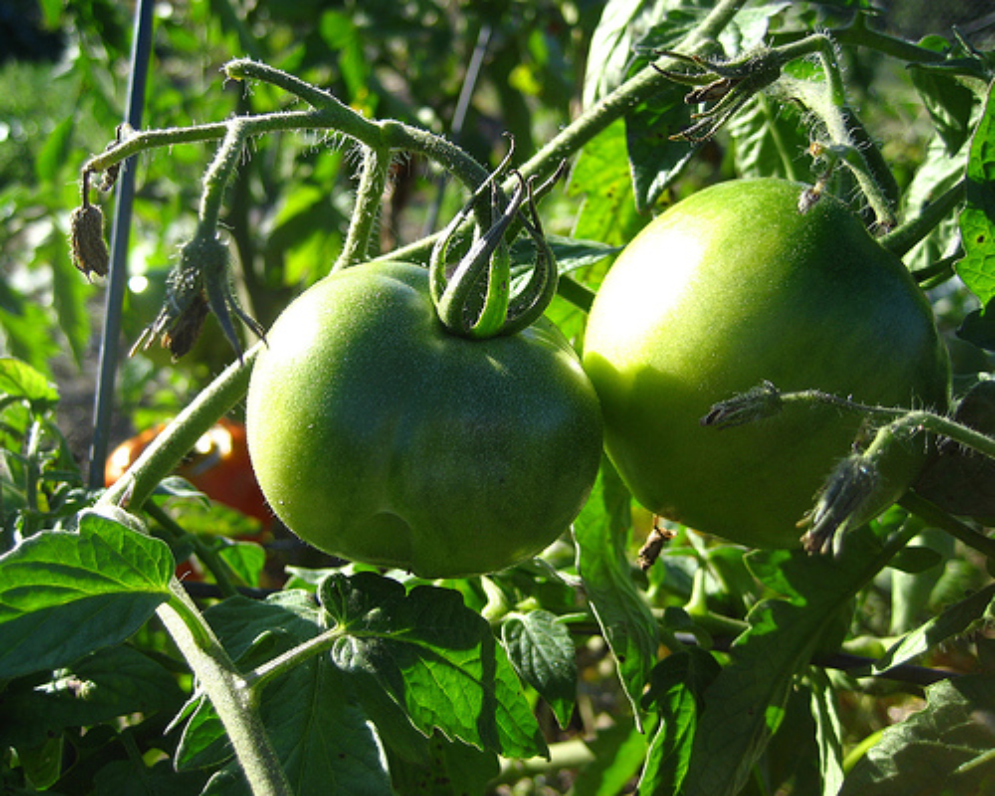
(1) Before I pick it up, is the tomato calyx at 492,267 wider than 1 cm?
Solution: Yes
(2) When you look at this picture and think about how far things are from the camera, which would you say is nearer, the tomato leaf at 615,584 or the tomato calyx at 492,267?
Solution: tomato calyx
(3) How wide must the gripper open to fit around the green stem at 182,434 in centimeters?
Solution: 0.7
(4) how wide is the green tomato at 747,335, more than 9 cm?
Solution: No
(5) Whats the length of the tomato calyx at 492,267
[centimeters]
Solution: 3.5
